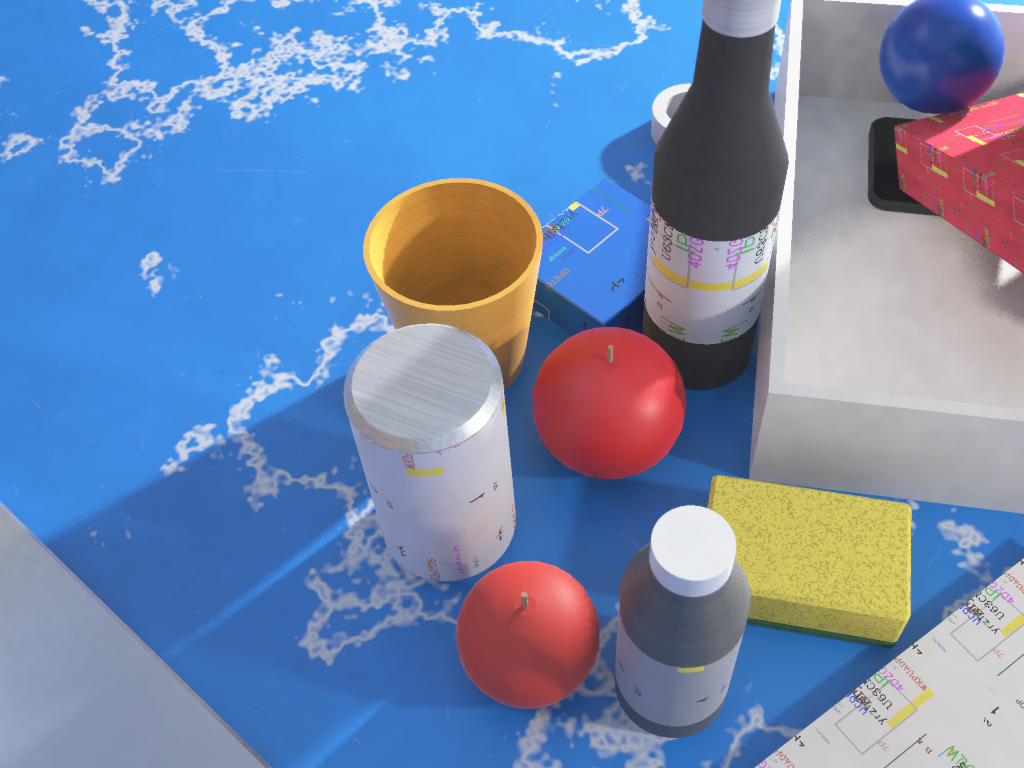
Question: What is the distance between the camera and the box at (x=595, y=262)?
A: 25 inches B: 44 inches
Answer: A

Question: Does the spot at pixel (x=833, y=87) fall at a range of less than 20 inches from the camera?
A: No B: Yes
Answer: A

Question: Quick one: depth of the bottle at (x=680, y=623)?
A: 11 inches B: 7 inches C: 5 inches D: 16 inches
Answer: D

